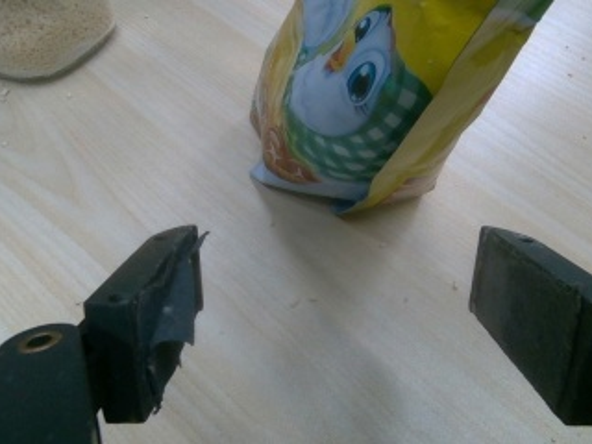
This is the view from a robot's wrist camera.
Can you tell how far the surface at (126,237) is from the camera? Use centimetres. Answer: About 14.6 centimetres.
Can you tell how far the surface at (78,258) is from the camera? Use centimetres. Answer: About 14.0 centimetres.
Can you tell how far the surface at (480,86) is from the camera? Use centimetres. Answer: About 8.4 centimetres.
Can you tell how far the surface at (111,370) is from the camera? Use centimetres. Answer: About 6.4 centimetres.
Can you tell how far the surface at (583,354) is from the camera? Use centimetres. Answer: About 6.6 centimetres.
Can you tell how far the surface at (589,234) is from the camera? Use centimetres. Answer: About 17.4 centimetres.
